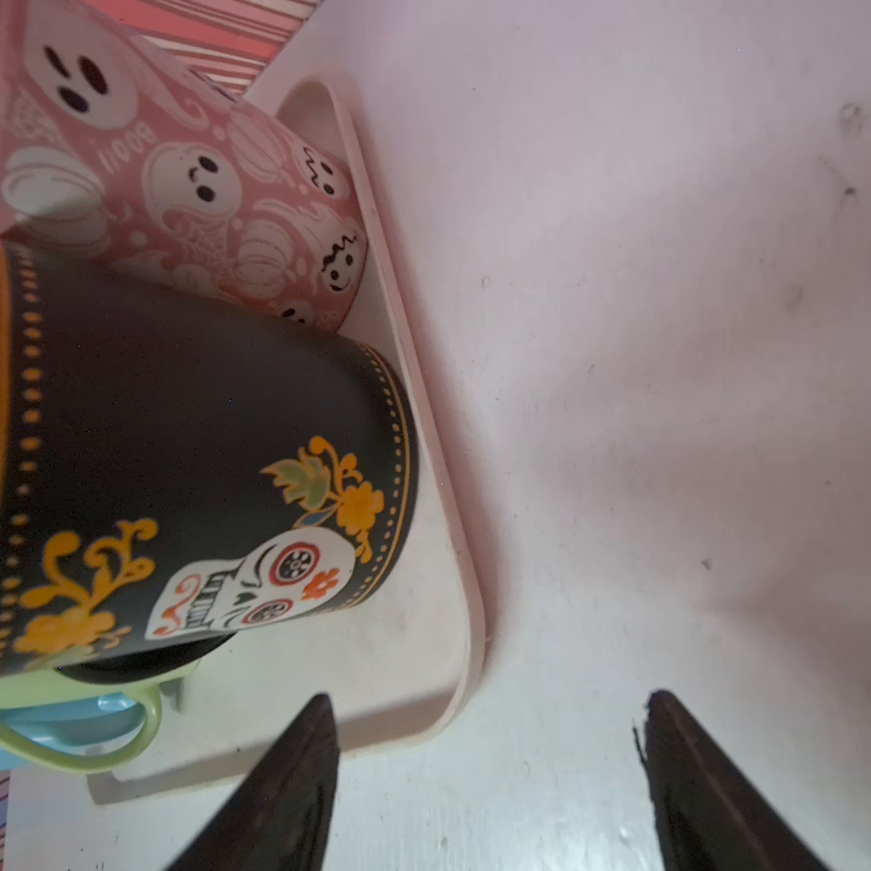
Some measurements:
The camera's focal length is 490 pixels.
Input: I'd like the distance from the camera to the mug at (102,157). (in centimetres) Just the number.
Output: 13.8
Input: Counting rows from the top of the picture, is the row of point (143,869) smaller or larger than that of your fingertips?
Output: larger
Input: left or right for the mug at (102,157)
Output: left
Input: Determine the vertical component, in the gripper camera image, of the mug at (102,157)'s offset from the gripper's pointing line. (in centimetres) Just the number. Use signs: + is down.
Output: -9.1
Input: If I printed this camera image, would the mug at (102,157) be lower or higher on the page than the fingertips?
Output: higher
